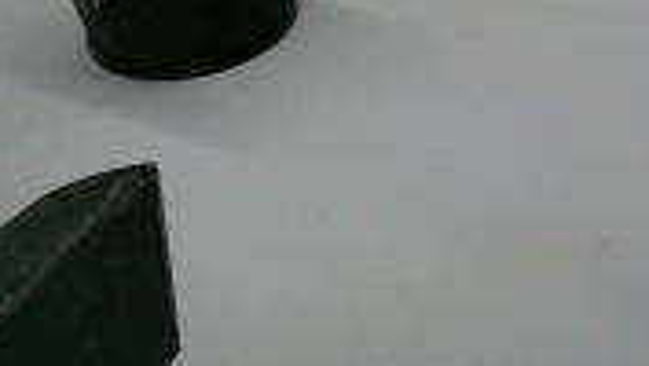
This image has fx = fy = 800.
<question>Who's closer to the camera, the point at 511,217 or the point at 625,20?</question>
<answer>the point at 511,217</answer>
<question>Which object has the greater depth, the point at 533,323 or the point at 570,107?</question>
<answer>the point at 570,107</answer>
<question>The point at 361,166 or the point at 533,265: which one is farther away from the camera?</question>
<answer>the point at 361,166</answer>
<question>How far away from the viewer does the point at 434,279 sit in cm?</question>
<answer>21.5 cm</answer>
<question>Estimate the real-world distance between the point at 570,107 and the point at 533,265. I need it in cm.</question>
<answer>7.1 cm</answer>
